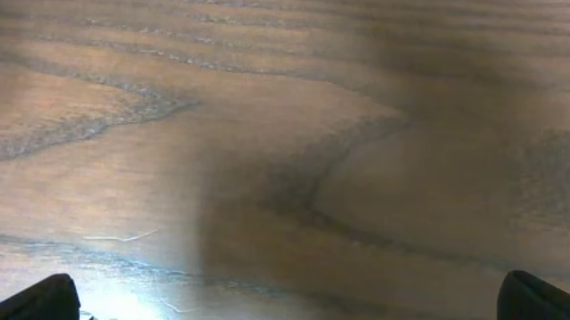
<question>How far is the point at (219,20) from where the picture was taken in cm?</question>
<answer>17.0</answer>
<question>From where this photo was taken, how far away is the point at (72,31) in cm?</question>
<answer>16.8</answer>
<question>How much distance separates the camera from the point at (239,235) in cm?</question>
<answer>15.6</answer>
